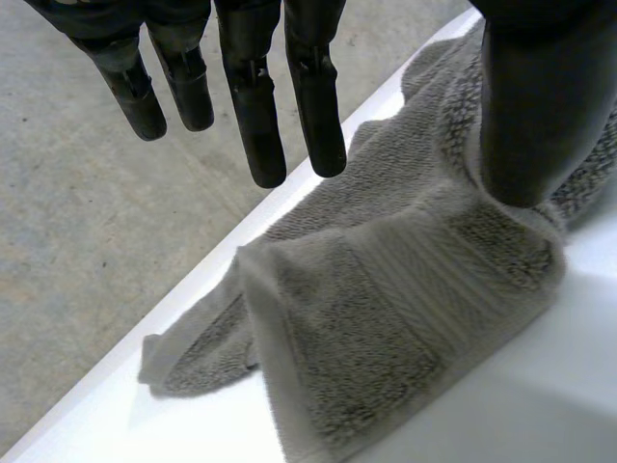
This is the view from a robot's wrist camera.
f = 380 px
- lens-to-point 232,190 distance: 66 centimeters
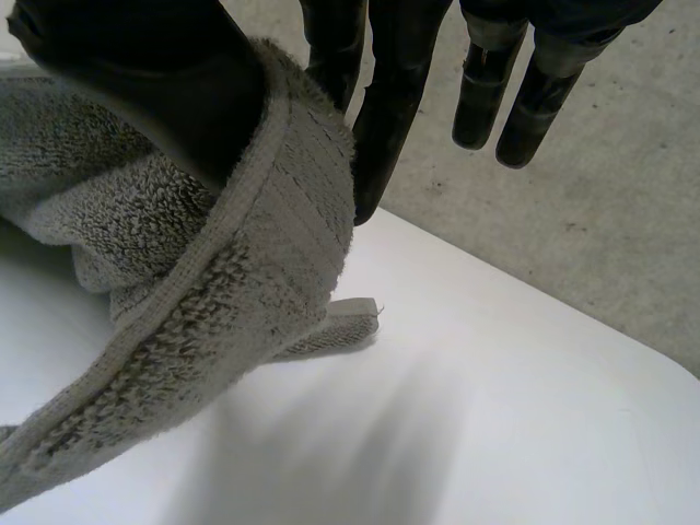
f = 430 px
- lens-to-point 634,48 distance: 54 centimeters
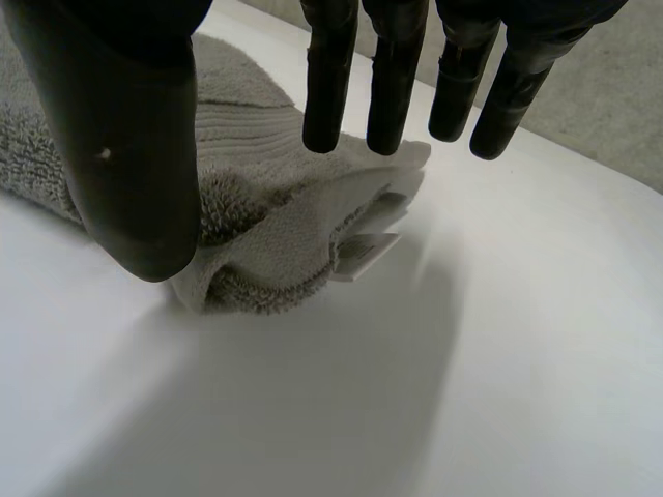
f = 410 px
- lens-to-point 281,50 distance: 53 centimeters
